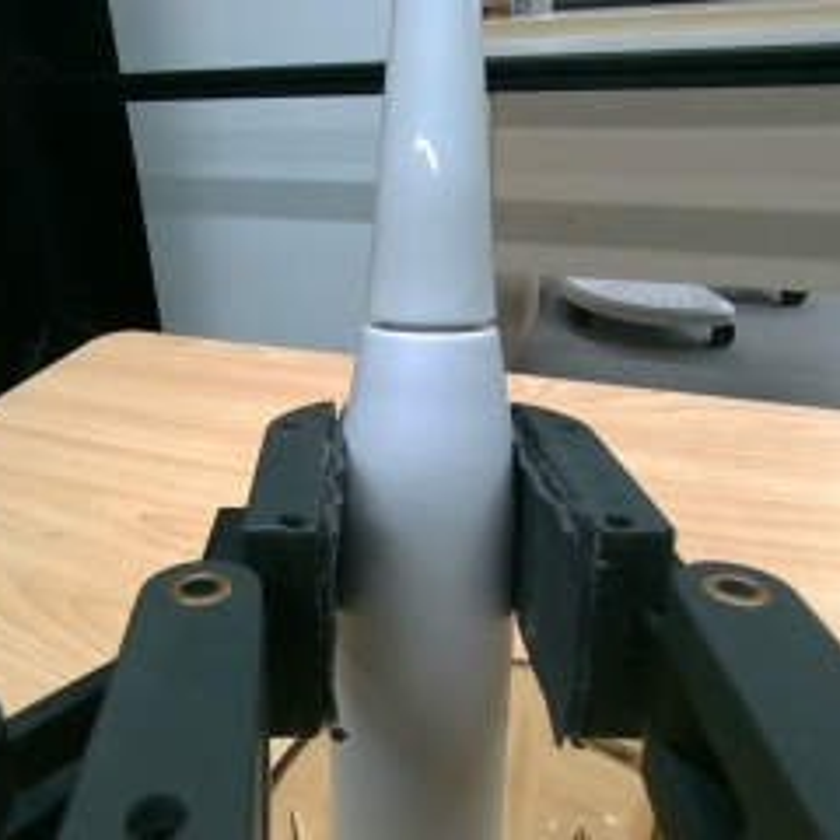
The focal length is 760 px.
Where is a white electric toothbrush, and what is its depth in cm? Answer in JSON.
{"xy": [425, 561], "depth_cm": 9.3}
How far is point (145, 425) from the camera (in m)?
0.411
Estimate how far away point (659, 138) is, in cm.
119.7
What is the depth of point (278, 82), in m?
1.047
